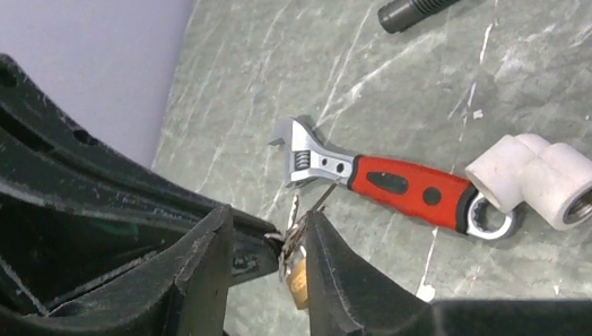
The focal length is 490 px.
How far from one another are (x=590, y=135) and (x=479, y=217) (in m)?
0.079

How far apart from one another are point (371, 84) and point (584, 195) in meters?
0.196

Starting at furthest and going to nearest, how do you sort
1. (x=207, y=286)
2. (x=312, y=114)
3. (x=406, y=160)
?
(x=312, y=114) > (x=406, y=160) > (x=207, y=286)

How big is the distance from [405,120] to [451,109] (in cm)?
4.0

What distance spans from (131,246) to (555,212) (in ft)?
0.663

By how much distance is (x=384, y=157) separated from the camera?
36.8 centimetres

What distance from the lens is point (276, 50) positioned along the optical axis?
20.76 inches

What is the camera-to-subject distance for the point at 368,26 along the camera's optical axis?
0.423 meters

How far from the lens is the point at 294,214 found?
41.7cm

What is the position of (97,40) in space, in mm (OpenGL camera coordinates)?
(-279, 179, -677)

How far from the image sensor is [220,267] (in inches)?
4.87

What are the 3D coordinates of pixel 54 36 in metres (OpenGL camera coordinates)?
(-0.323, 0.175, -0.643)

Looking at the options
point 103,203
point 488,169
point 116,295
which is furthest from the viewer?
point 488,169

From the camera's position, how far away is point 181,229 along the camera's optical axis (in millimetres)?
162

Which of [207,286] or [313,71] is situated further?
[313,71]

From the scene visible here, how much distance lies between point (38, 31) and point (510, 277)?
62.4cm

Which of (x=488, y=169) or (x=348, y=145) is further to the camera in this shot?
(x=348, y=145)

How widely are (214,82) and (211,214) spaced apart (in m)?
0.509

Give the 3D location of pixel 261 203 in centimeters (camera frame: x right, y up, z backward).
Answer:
(-3.5, -3.5, -50.0)

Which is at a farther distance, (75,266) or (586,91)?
(586,91)

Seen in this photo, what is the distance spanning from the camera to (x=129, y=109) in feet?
2.369

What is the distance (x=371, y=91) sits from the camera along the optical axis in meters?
0.408

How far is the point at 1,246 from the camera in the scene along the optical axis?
154 mm
